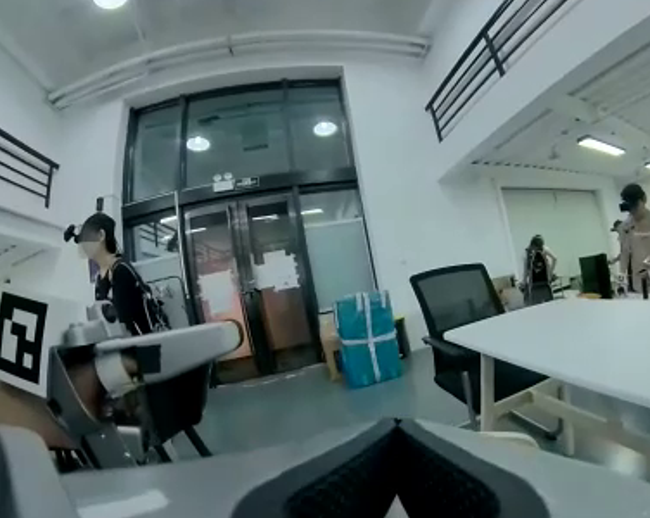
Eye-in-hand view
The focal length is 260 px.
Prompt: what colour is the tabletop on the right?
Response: the tabletop on the right is white.

Prompt: If you stretched a string from the blue bag at [363, 339] straight to the surface at [588, 137], how long would it be? Report lengths in cm.
Response: 353

Prompt: quick q: the surface at [579, 285] under 160 cm from the cam?
Response: no

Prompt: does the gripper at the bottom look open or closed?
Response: closed, the tips are touching

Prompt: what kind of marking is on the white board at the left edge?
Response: a black and white square fiducial marker

Prompt: How far from the camera would you say the blue bag at [363, 339] is? Report lengths in cm.
Response: 235

